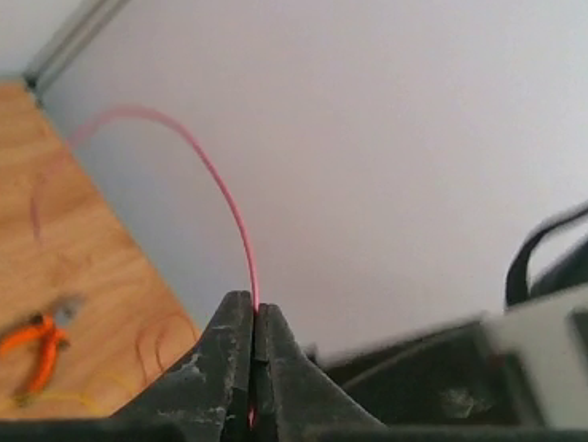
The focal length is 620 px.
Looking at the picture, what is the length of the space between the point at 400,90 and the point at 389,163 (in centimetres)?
9.3

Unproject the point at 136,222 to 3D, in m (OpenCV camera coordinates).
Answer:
(-0.242, 0.003, 0.943)

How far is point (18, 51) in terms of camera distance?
84.7 cm

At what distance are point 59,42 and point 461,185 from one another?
600 millimetres

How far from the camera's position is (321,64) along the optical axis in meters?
0.81

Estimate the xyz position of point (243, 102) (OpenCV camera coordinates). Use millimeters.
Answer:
(-71, -161, 855)

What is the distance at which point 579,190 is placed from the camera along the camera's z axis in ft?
2.50

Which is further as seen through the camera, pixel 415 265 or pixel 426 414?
pixel 415 265

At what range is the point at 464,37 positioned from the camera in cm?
76.0

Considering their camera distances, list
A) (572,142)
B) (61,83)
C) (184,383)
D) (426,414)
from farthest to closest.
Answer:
(61,83)
(572,142)
(426,414)
(184,383)

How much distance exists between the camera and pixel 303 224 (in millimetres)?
869

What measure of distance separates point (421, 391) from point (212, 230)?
74.7 centimetres

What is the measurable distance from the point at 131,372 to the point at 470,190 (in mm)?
471

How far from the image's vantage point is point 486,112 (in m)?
0.77

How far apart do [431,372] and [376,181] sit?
2.157 feet

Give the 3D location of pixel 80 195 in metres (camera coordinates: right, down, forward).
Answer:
(-0.290, -0.034, 0.828)

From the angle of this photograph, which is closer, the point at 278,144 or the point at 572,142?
the point at 572,142

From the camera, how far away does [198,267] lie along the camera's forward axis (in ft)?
3.05

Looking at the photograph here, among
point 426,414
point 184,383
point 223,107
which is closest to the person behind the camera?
point 184,383

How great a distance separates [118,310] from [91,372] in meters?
0.11

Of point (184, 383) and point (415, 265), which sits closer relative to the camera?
point (184, 383)

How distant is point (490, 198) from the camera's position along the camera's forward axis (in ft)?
2.60

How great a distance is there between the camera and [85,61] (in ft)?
2.98
